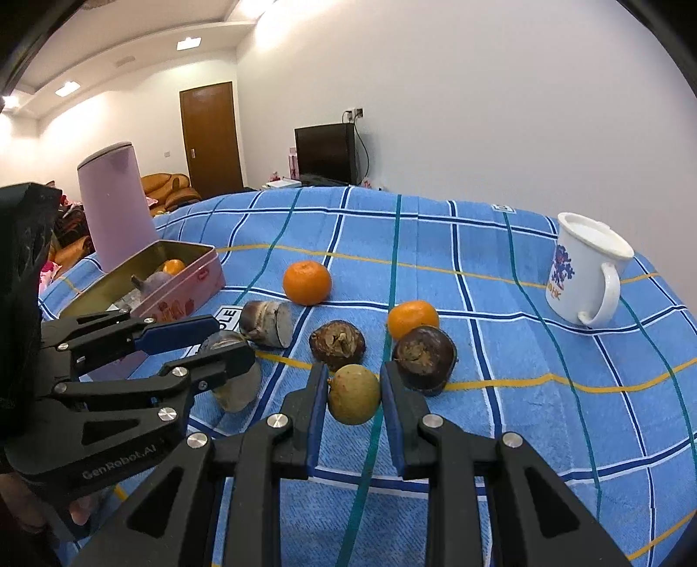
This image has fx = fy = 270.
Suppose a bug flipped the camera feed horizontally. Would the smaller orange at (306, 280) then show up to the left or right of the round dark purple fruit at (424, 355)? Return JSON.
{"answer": "right"}
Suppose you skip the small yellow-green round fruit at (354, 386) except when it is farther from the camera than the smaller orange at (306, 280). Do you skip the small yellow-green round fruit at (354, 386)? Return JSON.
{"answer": "yes"}
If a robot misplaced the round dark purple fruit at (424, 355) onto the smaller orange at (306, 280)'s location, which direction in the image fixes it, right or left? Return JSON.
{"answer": "right"}
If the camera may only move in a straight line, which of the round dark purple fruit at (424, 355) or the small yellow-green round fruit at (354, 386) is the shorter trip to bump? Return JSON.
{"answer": "the small yellow-green round fruit"}
